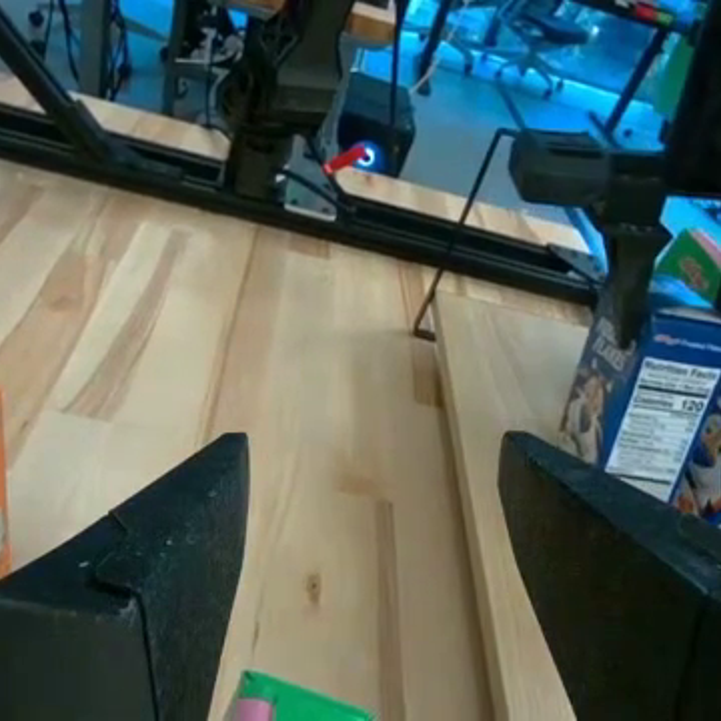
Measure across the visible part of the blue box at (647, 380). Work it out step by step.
True size ≈ 7.1 cm
Opposite edges: (582, 351), (705, 406)
Apparent size = √((705 - 582)² + (406 - 351)²) = 135 px
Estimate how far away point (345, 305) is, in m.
0.56
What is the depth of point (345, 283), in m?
0.58
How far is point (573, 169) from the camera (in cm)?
26.4
